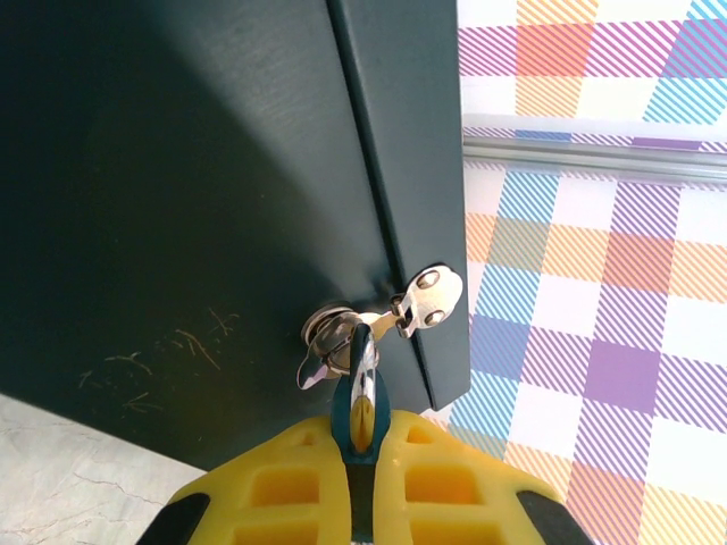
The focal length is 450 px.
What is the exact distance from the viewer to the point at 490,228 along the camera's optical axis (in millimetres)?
763

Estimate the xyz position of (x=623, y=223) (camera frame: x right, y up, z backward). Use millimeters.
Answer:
(418, 80, -695)

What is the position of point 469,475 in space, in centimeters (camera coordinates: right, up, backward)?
(1.7, -3.1, -6.8)

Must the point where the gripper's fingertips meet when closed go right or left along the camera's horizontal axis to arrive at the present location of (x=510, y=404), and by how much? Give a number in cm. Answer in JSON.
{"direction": "right", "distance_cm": 22.8}

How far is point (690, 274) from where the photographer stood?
64.3 cm

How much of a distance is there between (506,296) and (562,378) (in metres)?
0.148

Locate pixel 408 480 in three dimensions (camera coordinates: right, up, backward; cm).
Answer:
(0.8, -3.2, -6.9)

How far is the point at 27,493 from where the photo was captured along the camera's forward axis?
0.165m

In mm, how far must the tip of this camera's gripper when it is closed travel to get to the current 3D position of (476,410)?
633

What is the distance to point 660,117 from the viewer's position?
0.623m

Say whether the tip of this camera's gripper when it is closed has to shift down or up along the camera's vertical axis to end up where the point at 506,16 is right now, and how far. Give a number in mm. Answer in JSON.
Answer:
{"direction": "up", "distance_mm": 349}

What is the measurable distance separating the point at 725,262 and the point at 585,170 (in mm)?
238

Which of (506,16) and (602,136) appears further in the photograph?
(602,136)

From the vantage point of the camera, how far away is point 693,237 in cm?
65.7

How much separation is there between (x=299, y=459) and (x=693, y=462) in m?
0.702

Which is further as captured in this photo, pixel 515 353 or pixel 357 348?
pixel 515 353

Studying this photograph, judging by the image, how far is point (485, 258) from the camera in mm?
748

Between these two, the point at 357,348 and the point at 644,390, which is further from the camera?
the point at 644,390

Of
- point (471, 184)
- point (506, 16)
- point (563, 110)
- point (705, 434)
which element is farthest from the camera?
point (471, 184)

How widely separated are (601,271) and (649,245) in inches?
3.13

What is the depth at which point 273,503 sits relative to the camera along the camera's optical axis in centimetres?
7.1

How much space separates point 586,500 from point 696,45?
0.577 m

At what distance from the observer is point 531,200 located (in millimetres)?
756

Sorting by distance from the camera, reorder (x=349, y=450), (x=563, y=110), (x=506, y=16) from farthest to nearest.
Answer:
(x=563, y=110)
(x=506, y=16)
(x=349, y=450)

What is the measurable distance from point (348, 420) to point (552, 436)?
0.652 m

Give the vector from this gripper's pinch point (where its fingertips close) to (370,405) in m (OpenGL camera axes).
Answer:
(0.002, 0.012, 0.015)

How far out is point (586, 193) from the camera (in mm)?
728
